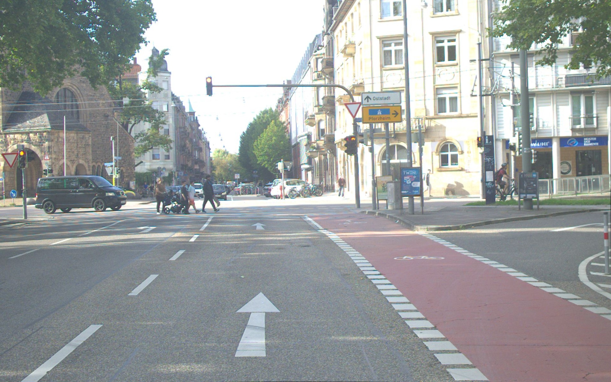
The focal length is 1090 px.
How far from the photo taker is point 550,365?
8902 mm

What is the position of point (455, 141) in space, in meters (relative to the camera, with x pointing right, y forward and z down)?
(10.77, 77.38, -3.21)

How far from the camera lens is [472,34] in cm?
7657

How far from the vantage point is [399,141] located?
258ft

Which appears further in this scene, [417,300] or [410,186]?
[410,186]

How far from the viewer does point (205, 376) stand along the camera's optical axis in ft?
27.6

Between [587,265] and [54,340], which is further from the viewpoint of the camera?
[587,265]

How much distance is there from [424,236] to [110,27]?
23.8m

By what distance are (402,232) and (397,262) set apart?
9.14m

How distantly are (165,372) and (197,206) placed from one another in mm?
38320

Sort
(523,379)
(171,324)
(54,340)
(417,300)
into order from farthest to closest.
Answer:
(417,300) > (171,324) > (54,340) > (523,379)

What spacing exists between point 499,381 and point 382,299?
5.16 metres

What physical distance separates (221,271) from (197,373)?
29.9 ft

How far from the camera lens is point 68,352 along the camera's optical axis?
957 cm

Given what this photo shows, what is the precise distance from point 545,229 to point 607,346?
18.0 meters

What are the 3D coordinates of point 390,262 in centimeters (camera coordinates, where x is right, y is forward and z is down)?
(149, 1866, 129)

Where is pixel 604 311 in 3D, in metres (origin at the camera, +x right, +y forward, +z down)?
(3.39, 12.29, 1.39)

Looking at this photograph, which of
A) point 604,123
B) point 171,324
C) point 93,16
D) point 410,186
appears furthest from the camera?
point 604,123

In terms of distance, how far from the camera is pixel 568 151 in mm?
74720

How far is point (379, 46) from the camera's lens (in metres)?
79.2

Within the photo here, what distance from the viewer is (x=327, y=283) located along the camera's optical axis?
15300mm

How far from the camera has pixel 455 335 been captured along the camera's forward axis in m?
10.6

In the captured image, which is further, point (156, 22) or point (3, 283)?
point (156, 22)
